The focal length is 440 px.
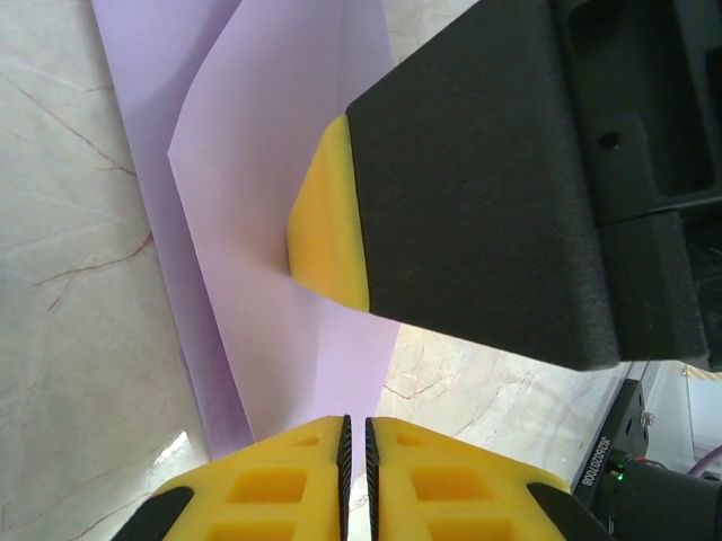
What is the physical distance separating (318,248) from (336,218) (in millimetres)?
11

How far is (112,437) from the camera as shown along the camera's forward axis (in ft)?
0.299

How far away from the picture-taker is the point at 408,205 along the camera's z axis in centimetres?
7.3

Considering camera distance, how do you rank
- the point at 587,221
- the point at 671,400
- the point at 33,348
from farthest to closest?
the point at 671,400 → the point at 33,348 → the point at 587,221

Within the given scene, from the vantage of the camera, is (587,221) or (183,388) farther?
(183,388)

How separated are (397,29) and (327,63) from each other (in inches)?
1.55

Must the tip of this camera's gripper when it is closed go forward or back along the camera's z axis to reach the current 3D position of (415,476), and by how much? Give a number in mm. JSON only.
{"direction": "back", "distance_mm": 25}

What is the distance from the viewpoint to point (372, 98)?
0.254ft

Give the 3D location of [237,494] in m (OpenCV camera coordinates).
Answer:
(-0.017, 0.033, 0.066)

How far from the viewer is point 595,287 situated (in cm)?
6.0

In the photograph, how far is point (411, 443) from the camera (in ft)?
0.254

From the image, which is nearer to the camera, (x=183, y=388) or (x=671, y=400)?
(x=183, y=388)

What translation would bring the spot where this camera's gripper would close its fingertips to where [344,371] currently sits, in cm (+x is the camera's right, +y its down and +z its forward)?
(-0.4, -0.4, 4.5)

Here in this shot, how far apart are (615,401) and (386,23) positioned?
321 mm

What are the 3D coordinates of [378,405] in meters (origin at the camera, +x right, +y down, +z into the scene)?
(0.008, 0.045, 0.149)

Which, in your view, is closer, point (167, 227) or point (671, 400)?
point (167, 227)

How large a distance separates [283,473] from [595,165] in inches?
2.62

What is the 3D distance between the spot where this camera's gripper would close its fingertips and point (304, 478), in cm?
2.6

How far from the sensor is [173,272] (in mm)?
100

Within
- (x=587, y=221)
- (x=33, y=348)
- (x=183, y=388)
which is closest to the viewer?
(x=587, y=221)

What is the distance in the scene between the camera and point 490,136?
66 mm

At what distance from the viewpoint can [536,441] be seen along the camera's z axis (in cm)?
23.9

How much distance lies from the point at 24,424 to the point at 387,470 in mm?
67

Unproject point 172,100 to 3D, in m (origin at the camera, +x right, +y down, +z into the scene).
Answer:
(-0.041, -0.039, 0.099)

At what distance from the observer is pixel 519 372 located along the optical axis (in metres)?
0.222

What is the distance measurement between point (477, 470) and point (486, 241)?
0.116 feet

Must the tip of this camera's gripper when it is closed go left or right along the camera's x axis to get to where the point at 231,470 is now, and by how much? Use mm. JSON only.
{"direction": "left", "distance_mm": 20}
